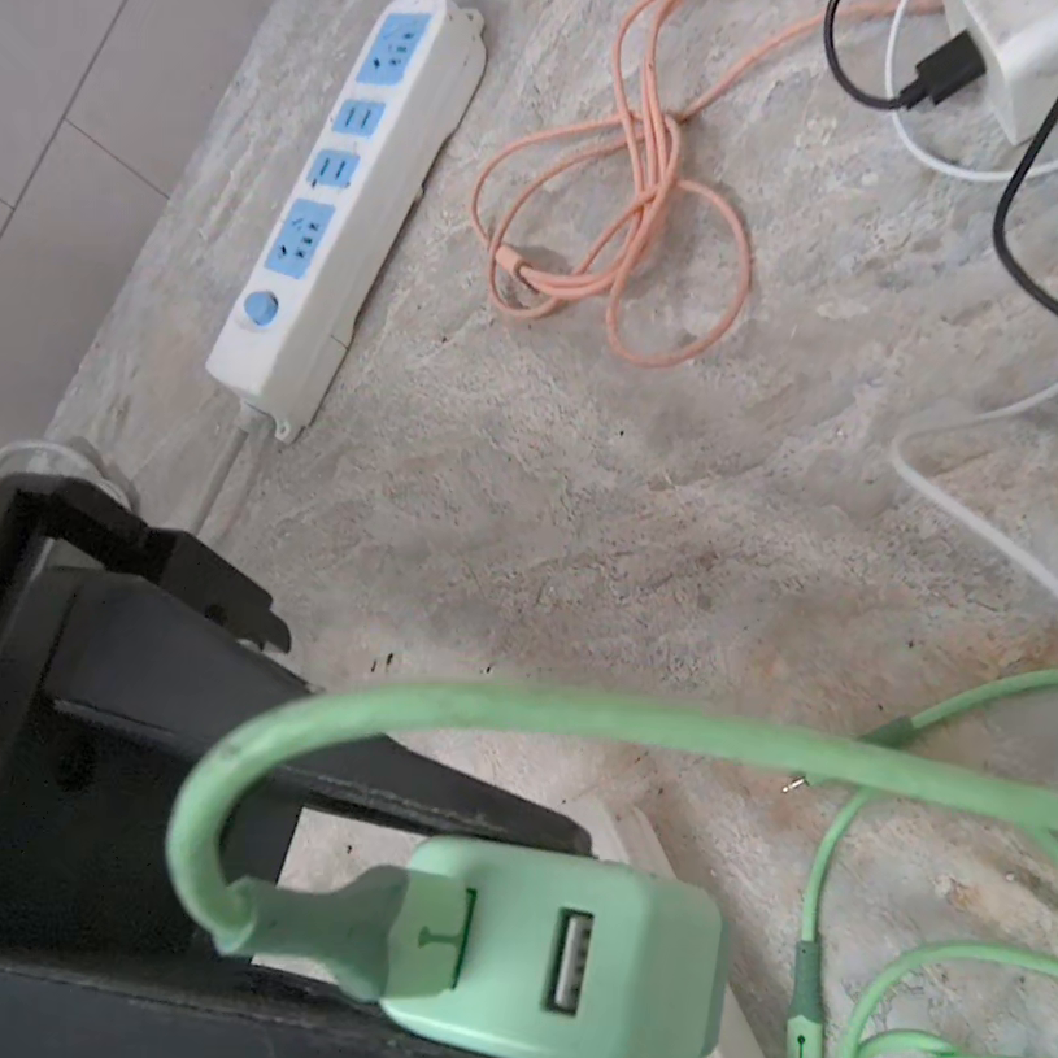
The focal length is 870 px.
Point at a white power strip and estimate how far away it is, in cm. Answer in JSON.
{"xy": [412, 83], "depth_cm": 38.1}
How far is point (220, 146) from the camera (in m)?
0.515
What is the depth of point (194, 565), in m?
0.166
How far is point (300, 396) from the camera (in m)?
0.393
